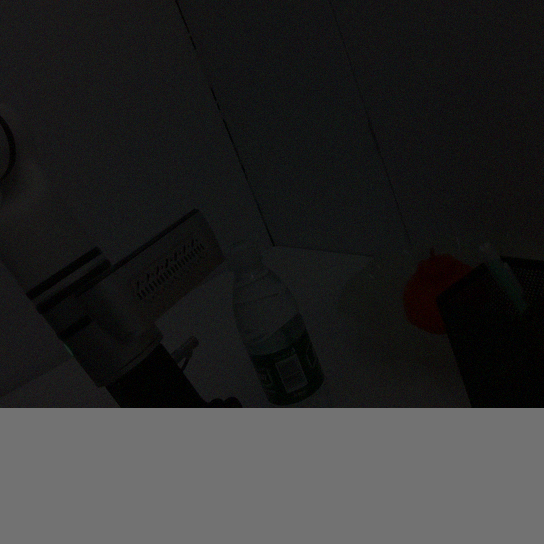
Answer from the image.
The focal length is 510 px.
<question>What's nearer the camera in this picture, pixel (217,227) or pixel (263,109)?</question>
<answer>pixel (263,109)</answer>
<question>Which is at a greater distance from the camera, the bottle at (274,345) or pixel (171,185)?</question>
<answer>pixel (171,185)</answer>
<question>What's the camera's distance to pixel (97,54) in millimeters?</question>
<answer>909</answer>
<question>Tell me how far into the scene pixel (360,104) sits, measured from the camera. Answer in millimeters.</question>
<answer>694</answer>
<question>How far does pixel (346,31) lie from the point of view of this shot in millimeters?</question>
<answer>659</answer>
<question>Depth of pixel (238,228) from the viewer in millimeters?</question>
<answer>1050</answer>
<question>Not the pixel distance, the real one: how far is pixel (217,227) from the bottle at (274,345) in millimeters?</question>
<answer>586</answer>
